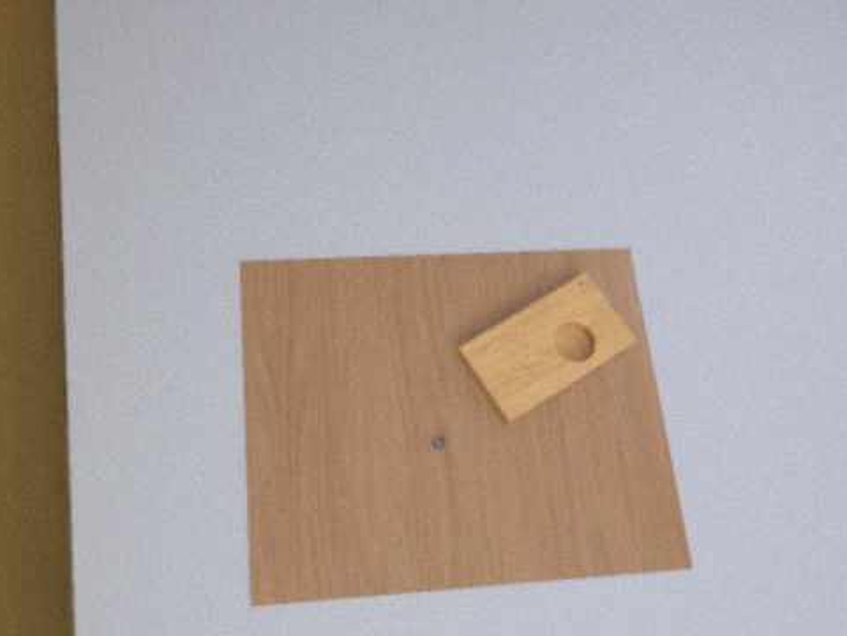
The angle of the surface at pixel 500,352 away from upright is 90 deg.
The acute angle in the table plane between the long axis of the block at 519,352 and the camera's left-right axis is 33 deg.
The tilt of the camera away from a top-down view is 22 deg.
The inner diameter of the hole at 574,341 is 5 cm.
